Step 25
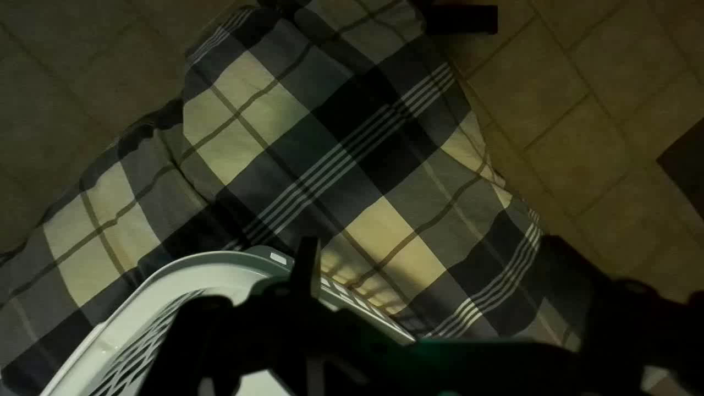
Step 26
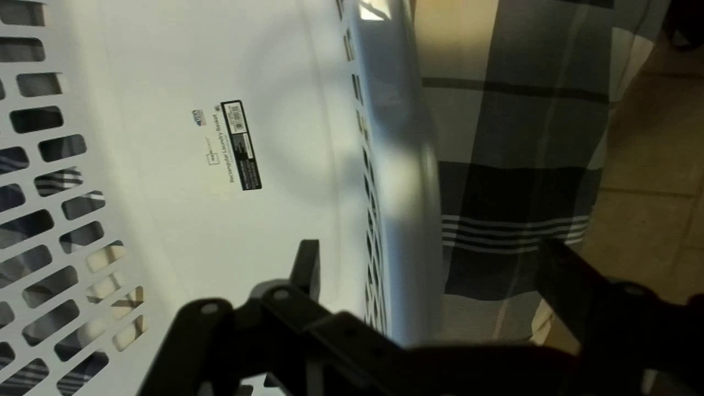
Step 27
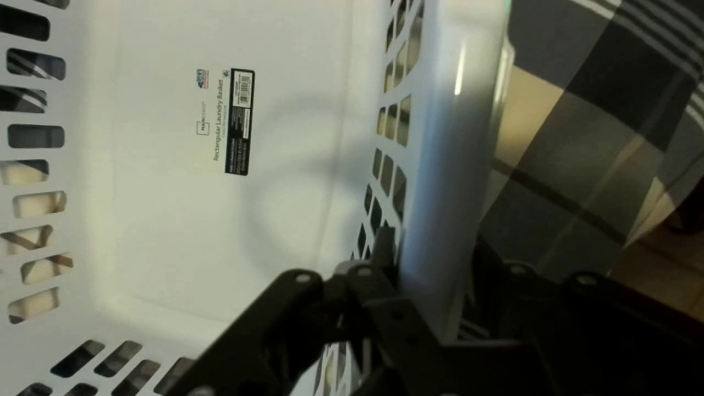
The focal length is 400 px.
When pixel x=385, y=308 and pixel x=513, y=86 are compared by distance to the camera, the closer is pixel x=385, y=308.
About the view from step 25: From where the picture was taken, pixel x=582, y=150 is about 4.2 feet away.
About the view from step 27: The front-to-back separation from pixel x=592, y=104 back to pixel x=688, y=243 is 2.1 feet.
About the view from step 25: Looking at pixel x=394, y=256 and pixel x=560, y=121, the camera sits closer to pixel x=394, y=256.
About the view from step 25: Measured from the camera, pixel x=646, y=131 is 4.3 feet away.
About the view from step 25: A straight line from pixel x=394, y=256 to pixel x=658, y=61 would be 4.0 feet long.
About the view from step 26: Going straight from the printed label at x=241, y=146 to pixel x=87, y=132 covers 0.6 feet.
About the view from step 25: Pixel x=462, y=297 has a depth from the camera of 2.1 feet.
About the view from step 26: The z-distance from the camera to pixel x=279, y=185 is 1.5 feet.
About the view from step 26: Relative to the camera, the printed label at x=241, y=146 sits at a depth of 1.4 feet.
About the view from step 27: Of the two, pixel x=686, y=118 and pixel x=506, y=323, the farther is pixel x=686, y=118.
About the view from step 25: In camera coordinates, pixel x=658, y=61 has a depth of 4.1 feet.
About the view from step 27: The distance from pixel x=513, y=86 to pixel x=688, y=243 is 3.1 feet.
